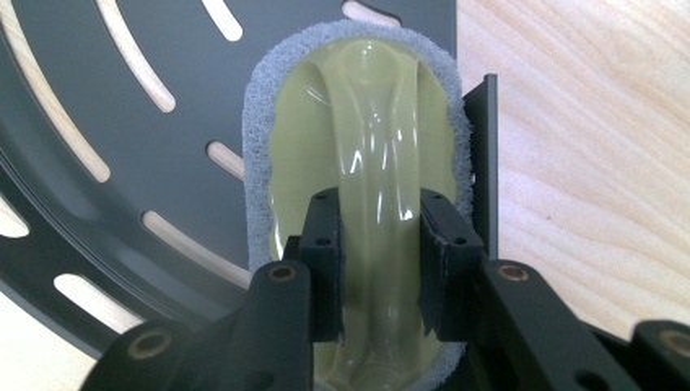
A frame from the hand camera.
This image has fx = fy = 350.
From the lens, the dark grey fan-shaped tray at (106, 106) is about 14.5 cm away.
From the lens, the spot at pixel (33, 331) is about 15.2 cm away.
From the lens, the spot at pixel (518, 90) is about 14.7 cm away.
